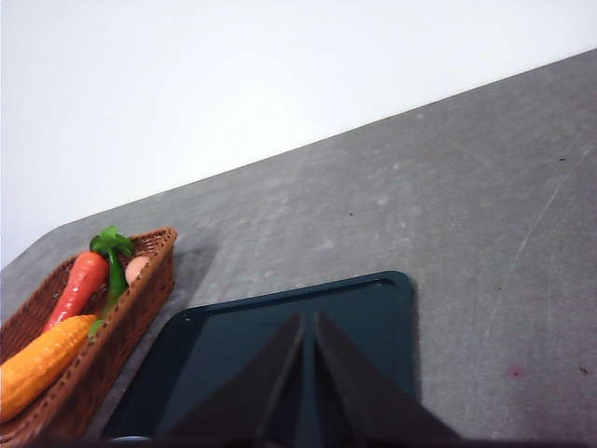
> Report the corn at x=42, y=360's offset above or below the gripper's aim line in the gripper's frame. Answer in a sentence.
It's 0.214 metres down.
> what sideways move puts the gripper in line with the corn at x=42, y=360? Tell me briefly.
For the corn at x=42, y=360: 0.269 metres left.
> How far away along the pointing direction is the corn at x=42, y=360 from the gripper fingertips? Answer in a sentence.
That'd be 0.246 metres.
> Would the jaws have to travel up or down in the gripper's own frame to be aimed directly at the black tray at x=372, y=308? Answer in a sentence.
The gripper should go down.
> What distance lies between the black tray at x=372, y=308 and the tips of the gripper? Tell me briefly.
approx 0.242 metres
